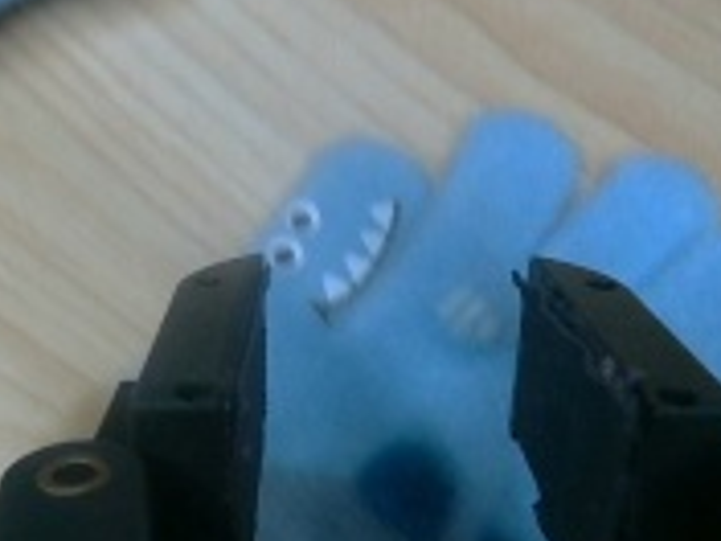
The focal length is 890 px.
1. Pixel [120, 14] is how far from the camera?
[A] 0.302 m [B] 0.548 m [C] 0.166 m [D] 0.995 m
C
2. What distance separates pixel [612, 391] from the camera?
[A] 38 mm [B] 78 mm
B
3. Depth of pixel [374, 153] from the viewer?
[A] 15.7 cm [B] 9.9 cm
A
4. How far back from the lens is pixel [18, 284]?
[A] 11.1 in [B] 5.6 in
B
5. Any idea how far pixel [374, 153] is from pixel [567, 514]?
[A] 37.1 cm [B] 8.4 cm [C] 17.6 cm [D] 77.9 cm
B
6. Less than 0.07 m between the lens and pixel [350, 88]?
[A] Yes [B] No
B
